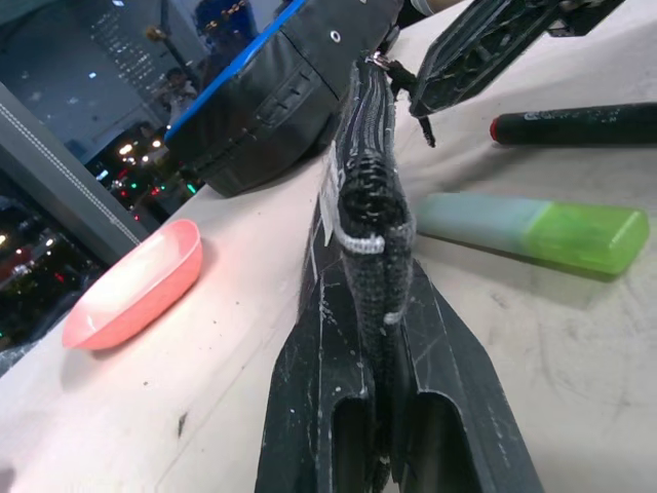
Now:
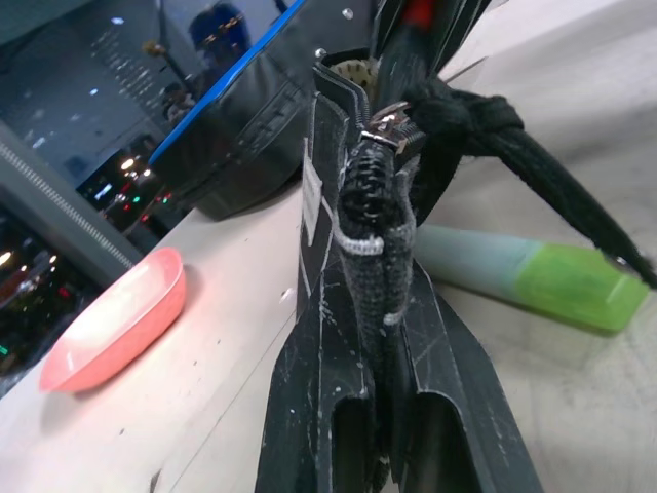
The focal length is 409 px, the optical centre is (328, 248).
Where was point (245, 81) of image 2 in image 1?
[263, 58]
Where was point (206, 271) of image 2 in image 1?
[220, 242]
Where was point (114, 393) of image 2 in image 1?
[133, 352]
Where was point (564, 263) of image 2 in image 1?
[570, 218]
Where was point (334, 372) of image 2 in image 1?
on the gripper
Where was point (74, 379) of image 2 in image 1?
[95, 337]
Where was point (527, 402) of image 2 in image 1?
[535, 335]
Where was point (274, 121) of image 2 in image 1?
[290, 99]
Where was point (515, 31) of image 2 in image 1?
hidden
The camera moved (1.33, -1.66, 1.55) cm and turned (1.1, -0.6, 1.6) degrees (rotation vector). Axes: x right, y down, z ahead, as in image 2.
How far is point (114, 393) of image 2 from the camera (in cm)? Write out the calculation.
In image 1: (133, 352)
Lens distortion: small
Corrected for the turn = (133, 352) rotated by (-1.1, 0.6, -1.6) degrees = (140, 365)
Shift in y = 365 − 393 = -28 px
Pixels from centre = 365 − 248 = 117 px
Depth = (focal length × move down − pixels from centre × move ahead) / shift = (409 × (-1.66) − 117 × 1.55) / (-28) = (-678.94 − 181.35) / (-28) = -860.29 / (-28) = 30.7 cm
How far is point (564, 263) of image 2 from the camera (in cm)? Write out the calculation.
In image 1: (570, 218)
Lens distortion: small
Corrected for the turn = (570, 218) rotated by (-1.1, 0.6, -1.6) degrees = (575, 219)
Shift in y = 219 − 263 = -44 px
Pixels from centre = 219 − 248 = -29 px
Depth = (focal length × move down − pixels from centre × move ahead) / shift = (409 × (-1.66) − (-29) × 1.55) / (-44) = (-678.94 − (-44.95)) / (-44) = -633.99 / (-44) = 14.4 cm
